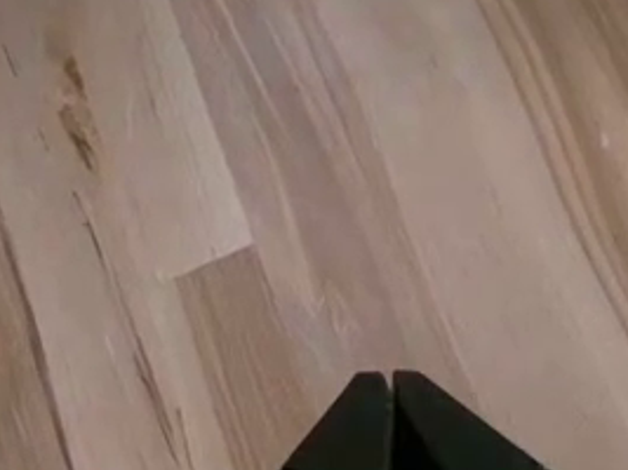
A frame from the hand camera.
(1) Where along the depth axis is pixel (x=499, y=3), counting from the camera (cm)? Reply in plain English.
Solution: Pixel (x=499, y=3) sits about 27.1 cm away.
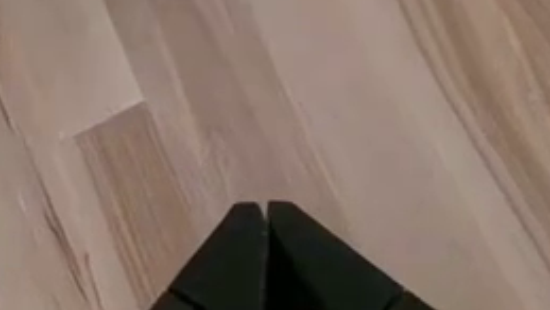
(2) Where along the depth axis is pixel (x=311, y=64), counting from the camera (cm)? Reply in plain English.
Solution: Pixel (x=311, y=64) sits about 25.6 cm away.
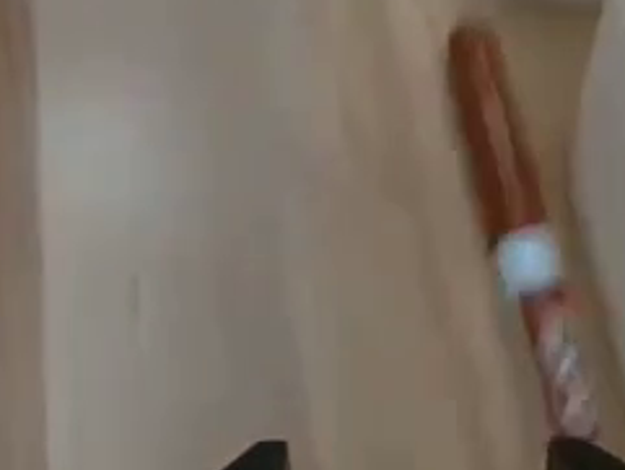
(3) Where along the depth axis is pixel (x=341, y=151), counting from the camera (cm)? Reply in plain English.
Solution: Pixel (x=341, y=151) sits about 16.2 cm away.
